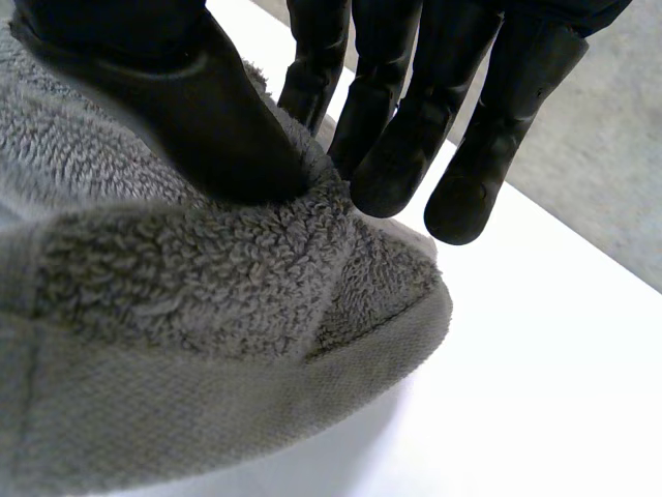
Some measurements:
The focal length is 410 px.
What distance is point x=606, y=40 from the camera at?
Answer: Roughly 18.7 in
Which is closest to the camera between point x=643, y=39 and point x=543, y=193?
Answer: Point x=643, y=39
If I'm looking through this camera, how far away is point x=629, y=228?
Answer: Roughly 20.1 in
How far from the camera would you say point x=639, y=26 is?
Answer: Roughly 17.9 in
What depth would a depth sensor at the camera report for point x=652, y=196?
Answer: Roughly 19.2 in
Depth estimate for point x=594, y=138, please.
Answer: Roughly 20.0 in
How far is point x=606, y=40 to point x=643, y=39?
Answer: Roughly 1.4 in
